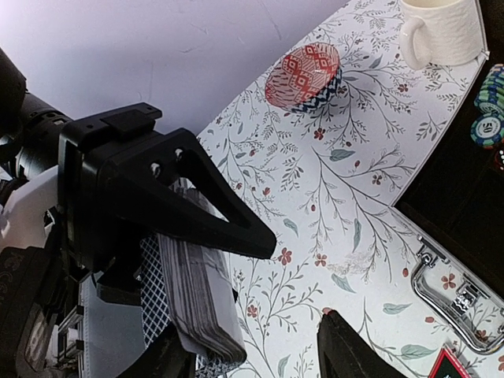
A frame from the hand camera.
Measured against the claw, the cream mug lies right.
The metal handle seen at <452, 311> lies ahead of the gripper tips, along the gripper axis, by 1.5 inches.
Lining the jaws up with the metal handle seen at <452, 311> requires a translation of 6.3 inches right and 2.8 inches down.
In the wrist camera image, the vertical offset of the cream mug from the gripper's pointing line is 6.0 inches up.
